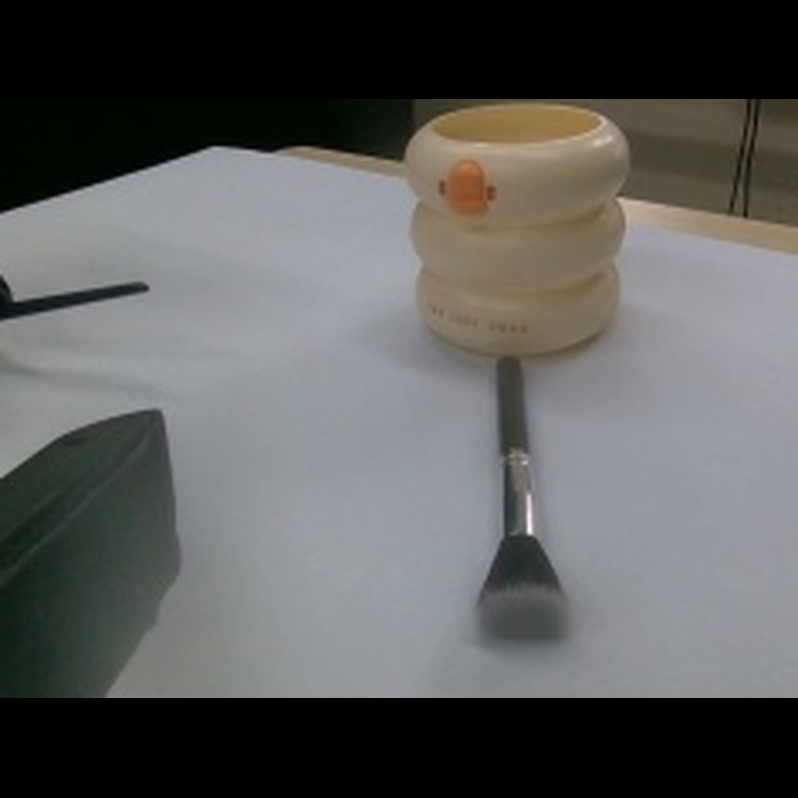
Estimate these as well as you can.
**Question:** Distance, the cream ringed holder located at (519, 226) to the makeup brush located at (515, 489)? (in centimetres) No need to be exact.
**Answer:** 12

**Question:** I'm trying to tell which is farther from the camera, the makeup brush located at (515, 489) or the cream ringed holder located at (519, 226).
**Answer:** cream ringed holder

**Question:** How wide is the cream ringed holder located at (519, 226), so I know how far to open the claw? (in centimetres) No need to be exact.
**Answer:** 10

